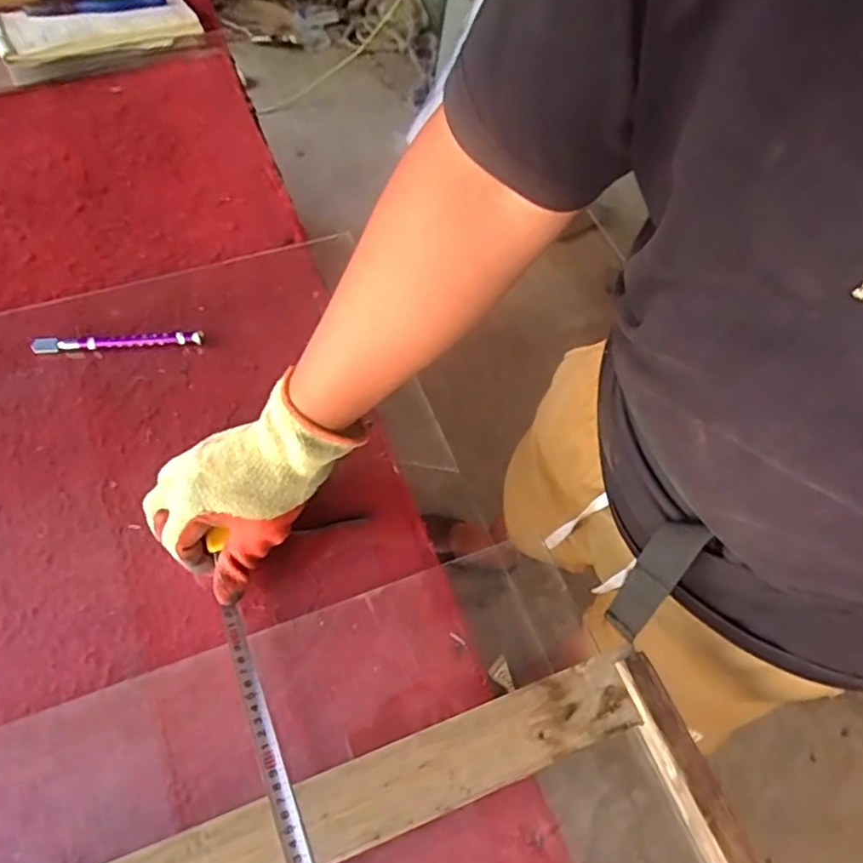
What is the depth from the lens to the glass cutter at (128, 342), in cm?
65.7
